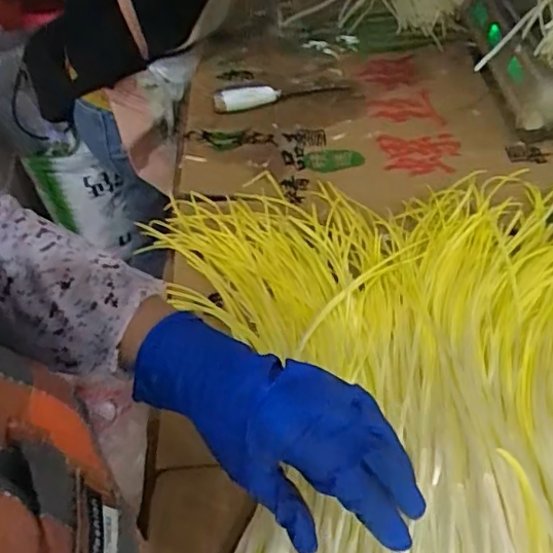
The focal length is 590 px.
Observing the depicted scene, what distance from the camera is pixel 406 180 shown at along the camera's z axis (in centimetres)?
71.7

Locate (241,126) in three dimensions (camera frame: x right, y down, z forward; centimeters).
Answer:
(-4.6, -19.6, 78.0)

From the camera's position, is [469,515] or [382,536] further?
[469,515]

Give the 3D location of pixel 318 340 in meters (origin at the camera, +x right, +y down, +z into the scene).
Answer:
(0.037, 0.057, 0.523)

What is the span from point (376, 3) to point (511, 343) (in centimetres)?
77.5

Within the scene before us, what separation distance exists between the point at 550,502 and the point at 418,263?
0.830ft

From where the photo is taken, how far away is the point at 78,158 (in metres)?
1.490

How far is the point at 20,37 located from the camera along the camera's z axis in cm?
148.2

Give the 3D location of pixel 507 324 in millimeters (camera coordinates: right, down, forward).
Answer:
(200, 41, 506)

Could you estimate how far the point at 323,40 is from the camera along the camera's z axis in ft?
3.005

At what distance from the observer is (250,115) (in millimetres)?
794

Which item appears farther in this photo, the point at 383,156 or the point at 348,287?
the point at 383,156

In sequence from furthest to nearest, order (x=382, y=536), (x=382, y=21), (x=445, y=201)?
1. (x=382, y=21)
2. (x=445, y=201)
3. (x=382, y=536)

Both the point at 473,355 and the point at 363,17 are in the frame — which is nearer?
the point at 473,355

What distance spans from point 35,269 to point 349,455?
0.220 m

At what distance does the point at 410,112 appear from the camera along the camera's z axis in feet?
2.620

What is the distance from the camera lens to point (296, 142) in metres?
0.756

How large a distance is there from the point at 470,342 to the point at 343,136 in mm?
373

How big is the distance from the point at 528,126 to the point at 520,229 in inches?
6.70

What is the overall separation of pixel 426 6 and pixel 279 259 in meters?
0.546

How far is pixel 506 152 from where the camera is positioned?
2.432 feet

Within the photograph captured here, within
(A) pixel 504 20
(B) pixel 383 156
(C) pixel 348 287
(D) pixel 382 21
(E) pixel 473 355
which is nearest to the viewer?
(E) pixel 473 355

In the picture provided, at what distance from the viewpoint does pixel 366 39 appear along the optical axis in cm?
95.0
